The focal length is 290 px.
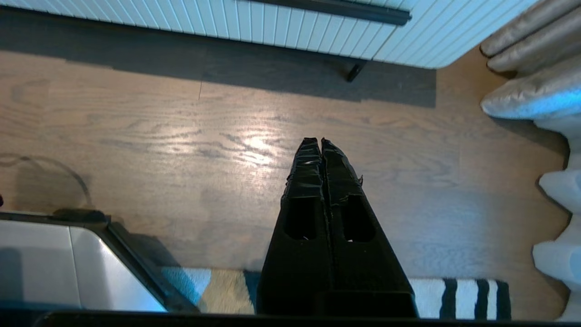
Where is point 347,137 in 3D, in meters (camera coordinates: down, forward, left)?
(-0.061, 0.657, -0.124)

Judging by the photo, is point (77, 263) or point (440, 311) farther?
point (440, 311)

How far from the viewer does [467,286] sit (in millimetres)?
636

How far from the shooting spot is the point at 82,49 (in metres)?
0.620

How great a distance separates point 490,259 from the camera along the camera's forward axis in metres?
0.654

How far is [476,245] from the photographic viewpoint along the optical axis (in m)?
0.654

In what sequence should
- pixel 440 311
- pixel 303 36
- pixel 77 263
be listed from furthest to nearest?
pixel 440 311 → pixel 303 36 → pixel 77 263

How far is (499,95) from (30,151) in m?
1.015

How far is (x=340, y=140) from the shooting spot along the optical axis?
658 millimetres

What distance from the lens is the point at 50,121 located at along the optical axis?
0.595 metres

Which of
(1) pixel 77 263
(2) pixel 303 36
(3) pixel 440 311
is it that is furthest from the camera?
(3) pixel 440 311

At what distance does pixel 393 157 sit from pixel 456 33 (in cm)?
28.1

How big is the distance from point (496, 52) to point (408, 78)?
0.742ft

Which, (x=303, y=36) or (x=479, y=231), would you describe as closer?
(x=303, y=36)

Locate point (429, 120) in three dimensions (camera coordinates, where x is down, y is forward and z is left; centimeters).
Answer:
(-10.4, 68.3, -32.4)

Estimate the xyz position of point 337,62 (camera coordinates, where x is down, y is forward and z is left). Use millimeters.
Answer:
(-238, 681, -107)

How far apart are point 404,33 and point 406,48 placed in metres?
0.051

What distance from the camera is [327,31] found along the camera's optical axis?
0.486 m

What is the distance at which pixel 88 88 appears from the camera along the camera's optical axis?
24.09 inches

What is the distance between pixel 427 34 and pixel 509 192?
0.457m

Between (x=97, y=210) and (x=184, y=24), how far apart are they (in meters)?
0.402

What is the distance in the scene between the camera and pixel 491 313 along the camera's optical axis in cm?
63.9

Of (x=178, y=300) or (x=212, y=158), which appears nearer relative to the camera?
(x=178, y=300)
